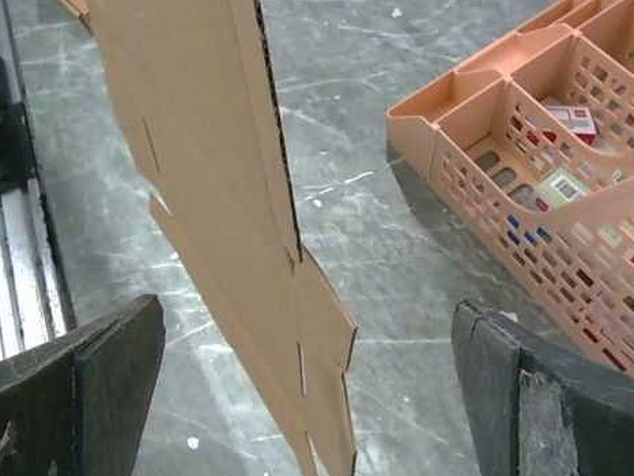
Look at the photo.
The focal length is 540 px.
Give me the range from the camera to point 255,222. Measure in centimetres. 19.6 cm
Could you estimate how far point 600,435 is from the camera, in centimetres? 6.6 cm
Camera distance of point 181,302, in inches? 19.7 in
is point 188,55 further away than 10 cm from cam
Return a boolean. true
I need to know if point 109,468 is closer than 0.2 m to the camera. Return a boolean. true
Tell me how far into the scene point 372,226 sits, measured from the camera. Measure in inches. 20.0 in
